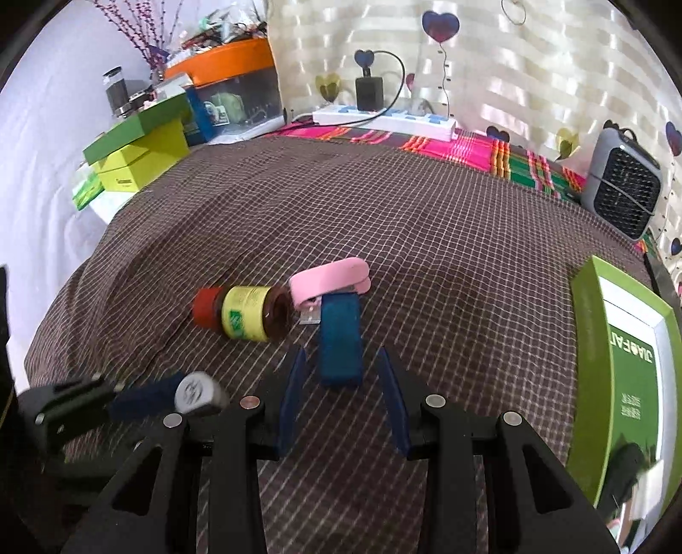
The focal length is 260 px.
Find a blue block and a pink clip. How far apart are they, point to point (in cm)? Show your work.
Blue block: pixel (340, 341), depth ≈ 12.1 cm
Pink clip: pixel (330, 281), depth ≈ 13.7 cm
Gap across the image ≈ 2.9 cm
Depth gap = 13.7 − 12.1 = 1.6 cm
Straight-line distance = √(gap across the image² + depth gap²) = √(2.9² + 1.6²) = 3.3 cm
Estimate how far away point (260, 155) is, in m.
0.31
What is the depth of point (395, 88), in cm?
34.8
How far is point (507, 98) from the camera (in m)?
0.26
